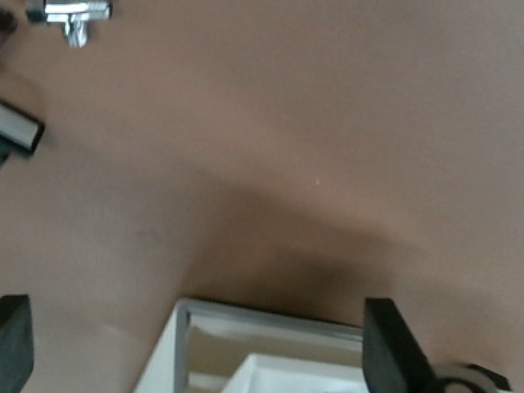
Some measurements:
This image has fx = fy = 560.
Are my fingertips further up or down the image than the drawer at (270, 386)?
up
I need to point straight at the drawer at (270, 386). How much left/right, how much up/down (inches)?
right: 2 and down: 7
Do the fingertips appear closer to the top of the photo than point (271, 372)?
yes
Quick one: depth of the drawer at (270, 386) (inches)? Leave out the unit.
18
